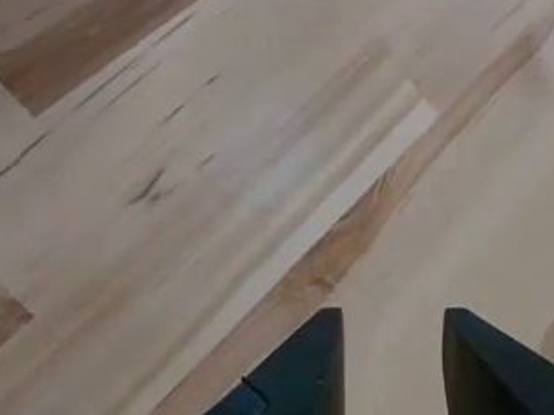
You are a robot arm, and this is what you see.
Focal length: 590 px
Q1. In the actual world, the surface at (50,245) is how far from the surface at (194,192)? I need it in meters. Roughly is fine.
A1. About 0.05 m.

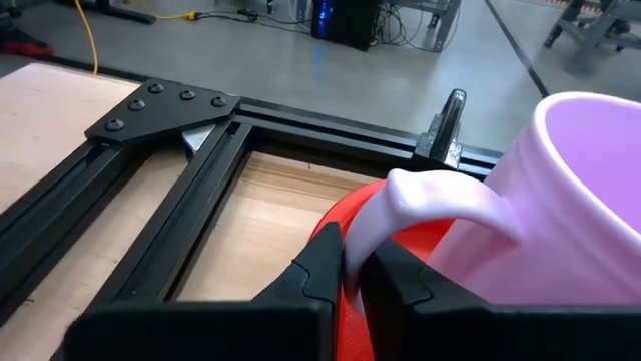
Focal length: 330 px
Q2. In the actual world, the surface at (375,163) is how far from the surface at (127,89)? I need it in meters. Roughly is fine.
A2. About 0.19 m.

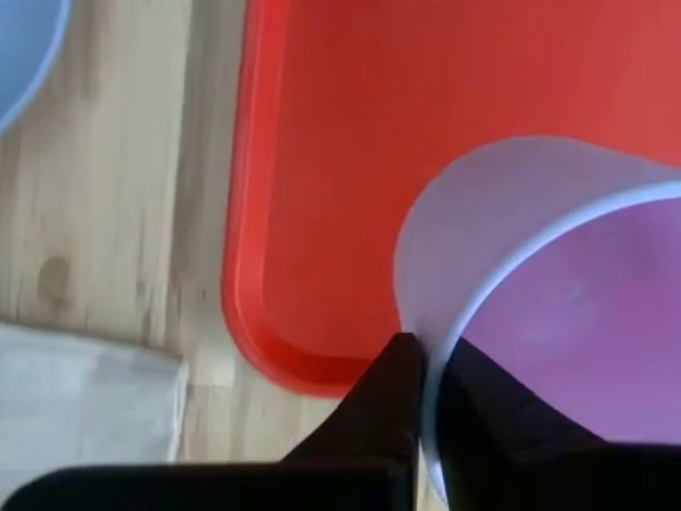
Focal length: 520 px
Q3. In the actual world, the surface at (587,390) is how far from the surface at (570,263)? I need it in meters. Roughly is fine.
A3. About 0.04 m.

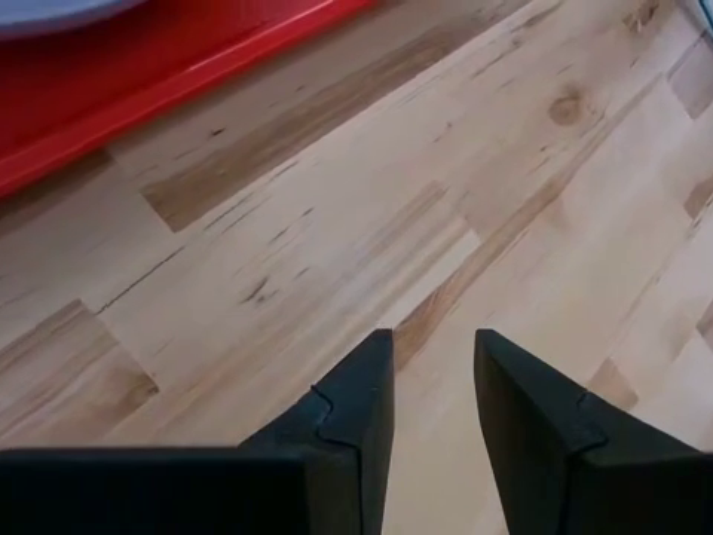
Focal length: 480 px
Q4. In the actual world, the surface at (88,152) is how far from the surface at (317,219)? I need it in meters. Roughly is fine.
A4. About 0.09 m.

